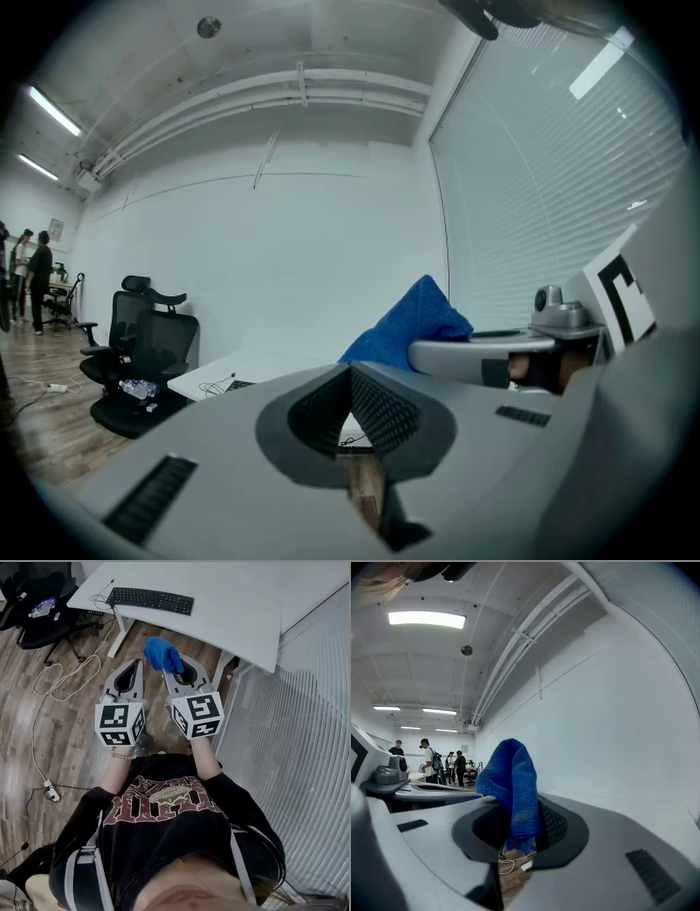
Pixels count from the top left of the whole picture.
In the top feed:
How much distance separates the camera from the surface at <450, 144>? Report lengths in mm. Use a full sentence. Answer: The surface at <450, 144> sits 810mm from the camera.
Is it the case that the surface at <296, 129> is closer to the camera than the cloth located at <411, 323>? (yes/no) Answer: no
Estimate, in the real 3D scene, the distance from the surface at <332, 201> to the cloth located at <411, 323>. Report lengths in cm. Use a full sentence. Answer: The direct distance between the surface at <332, 201> and the cloth located at <411, 323> works out to 119.8cm.
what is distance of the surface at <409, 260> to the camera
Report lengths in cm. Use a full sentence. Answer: Relative to the camera, the surface at <409, 260> sits at a depth of 111.0cm.
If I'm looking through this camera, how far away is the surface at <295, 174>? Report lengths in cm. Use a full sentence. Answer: Seen from the camera, the surface at <295, 174> lies at a depth of 115.2cm.
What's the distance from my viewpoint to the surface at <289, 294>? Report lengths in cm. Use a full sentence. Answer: Measured from the camera, the surface at <289, 294> is 101.7cm away.
